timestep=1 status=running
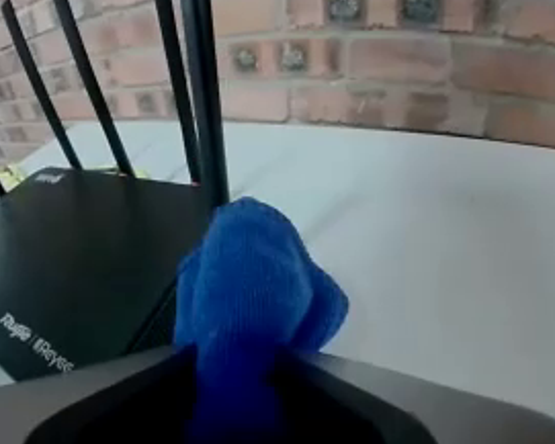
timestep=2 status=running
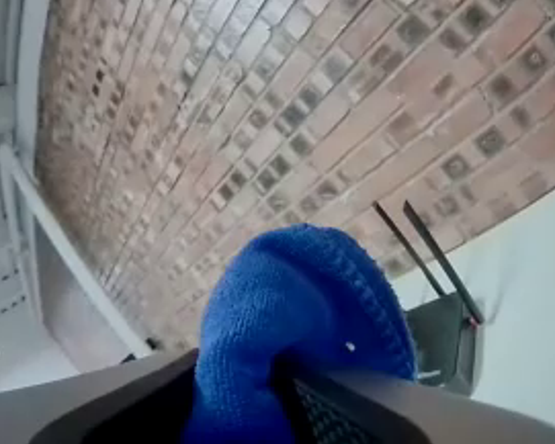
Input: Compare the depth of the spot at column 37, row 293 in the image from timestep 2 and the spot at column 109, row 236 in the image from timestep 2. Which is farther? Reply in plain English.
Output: Looks like the spot at column 37, row 293 in the image from timestep 2.
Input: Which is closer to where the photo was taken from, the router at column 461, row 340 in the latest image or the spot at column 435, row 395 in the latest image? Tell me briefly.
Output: the spot at column 435, row 395 in the latest image
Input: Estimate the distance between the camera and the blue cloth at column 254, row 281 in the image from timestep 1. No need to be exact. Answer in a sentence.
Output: The camera is 10 cm from the blue cloth at column 254, row 281 in the image from timestep 1.
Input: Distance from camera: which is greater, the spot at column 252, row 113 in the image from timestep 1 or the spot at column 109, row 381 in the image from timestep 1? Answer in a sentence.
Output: It would be the spot at column 252, row 113 in the image from timestep 1.
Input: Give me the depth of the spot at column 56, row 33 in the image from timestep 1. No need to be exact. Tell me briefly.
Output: 41 cm, roughly.
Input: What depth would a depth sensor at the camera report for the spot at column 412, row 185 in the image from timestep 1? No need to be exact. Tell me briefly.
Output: 30 cm from the camera.
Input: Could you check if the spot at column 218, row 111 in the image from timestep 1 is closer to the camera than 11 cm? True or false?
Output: false
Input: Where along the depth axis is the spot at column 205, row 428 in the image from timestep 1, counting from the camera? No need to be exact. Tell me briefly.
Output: Approximately 9 cm.
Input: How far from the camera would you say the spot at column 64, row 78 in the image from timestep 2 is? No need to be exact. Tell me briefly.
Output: 114 cm, roughly.
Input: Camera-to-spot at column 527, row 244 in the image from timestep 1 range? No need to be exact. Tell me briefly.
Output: 23 cm from the camera.
